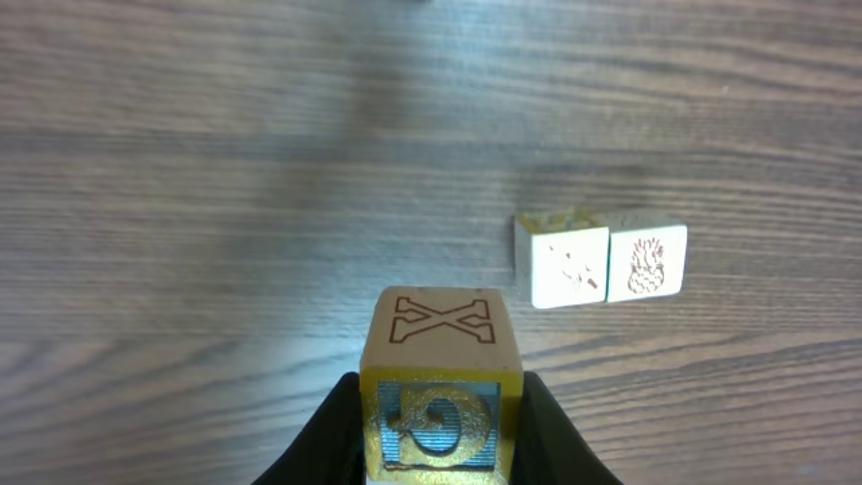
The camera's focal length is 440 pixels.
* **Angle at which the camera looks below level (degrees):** 70 degrees
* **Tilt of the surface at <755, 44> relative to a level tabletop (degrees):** 0 degrees
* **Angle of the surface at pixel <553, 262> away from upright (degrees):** 87 degrees
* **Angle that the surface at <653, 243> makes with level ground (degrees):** 4 degrees
